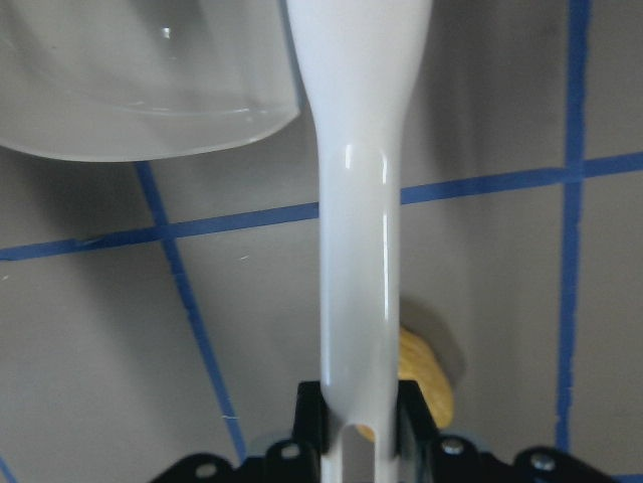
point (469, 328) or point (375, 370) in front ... Point (375, 370)
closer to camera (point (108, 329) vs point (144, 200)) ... Point (144, 200)
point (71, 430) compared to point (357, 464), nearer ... Point (357, 464)
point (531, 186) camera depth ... 25 cm
